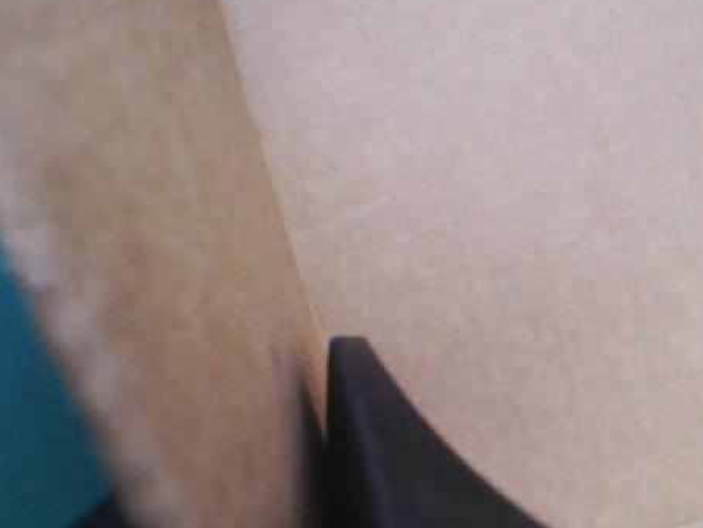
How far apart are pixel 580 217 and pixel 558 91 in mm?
27

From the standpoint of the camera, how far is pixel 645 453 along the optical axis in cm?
17.2

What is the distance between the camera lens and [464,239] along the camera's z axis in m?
0.167

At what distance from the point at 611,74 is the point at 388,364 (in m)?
0.077

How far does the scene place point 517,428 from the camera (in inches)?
6.77

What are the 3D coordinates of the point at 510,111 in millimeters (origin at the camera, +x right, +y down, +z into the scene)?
(33, -32, 164)

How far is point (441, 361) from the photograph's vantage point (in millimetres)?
171

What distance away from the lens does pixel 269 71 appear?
0.162 metres

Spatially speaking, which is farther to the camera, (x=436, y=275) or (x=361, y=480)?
(x=436, y=275)

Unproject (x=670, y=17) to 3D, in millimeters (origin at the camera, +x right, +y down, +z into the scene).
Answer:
(65, -51, 162)

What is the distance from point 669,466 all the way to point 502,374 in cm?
3.8

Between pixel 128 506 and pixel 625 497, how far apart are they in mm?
128

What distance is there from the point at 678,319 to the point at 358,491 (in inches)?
4.22

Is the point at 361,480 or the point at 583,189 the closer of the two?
the point at 361,480

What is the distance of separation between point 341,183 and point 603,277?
0.058 metres

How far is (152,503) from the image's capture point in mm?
73

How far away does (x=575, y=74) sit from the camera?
163 millimetres

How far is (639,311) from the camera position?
0.553 feet

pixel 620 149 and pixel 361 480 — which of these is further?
pixel 620 149

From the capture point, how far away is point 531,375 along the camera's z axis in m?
0.171

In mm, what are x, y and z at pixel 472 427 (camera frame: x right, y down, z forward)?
(25, 34, 172)
